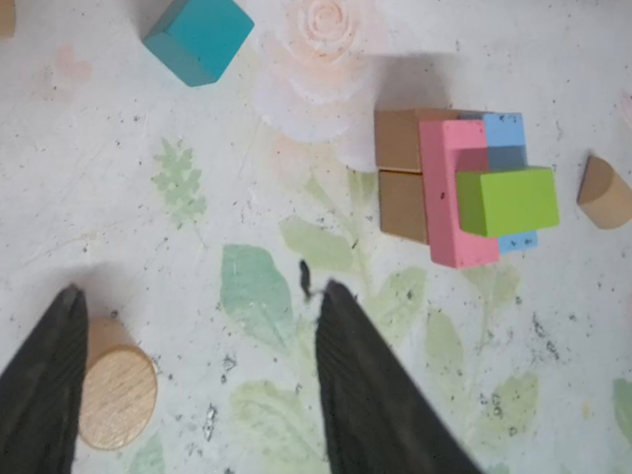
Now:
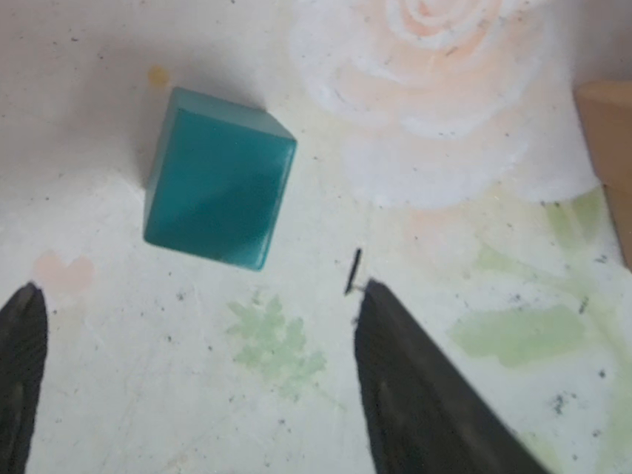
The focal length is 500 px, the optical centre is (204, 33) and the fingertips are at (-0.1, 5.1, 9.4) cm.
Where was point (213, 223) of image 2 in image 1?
[195, 54]
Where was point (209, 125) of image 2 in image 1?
out of view
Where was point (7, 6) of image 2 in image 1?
out of view
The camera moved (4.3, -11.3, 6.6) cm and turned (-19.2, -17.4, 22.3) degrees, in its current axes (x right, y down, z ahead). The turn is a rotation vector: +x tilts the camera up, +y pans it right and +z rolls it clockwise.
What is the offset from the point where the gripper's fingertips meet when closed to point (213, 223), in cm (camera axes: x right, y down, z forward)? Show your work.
In image 1: (195, 54)
Lens distortion: small
Corrected for the turn = (195, 54) rotated by (19.2, 17.4, -22.3) degrees = (326, -147)
Shift in y = -147 - 223 = -370 px
Pixels from centre = -147 - 33 = -180 px
Depth = (focal length · move down - pixels from centre · move ahead) / shift = (500 · (-11.3) - (-180) · 6.6) / (-370) = (-5650 - (-1188)) / (-370) = -4462 / (-370) = 12.1 cm
Right of the camera ≈ 0.2 cm
Down from the camera ≈ 4.3 cm
Offset = (right, down, depth) - fingertips = (0.2, 4.3, 12.1) - (-0.1, 5.1, 9.4) = (0.3, -0.8, 2.7) cm
Between the fingers? no
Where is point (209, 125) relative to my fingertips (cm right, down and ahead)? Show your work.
In image 1: out of view, so can't triangulate
Depth by eye ≈ 11.5 cm
Right of the camera = (x - centre x) · depth / focal length = (209 - 204) · 11.5 / 500 = 0.1 cm
Down from the camera = (y - centre y) · depth / focal length = (125 - 33) · 11.5 / 500 = 2.1 cm
Offset = (right, down, depth) - fingertips = (0.1, 2.1, 11.5) - (-0.1, 5.1, 9.4) = (0.2, -3.0, 2.1) cm
Between the fingers? no
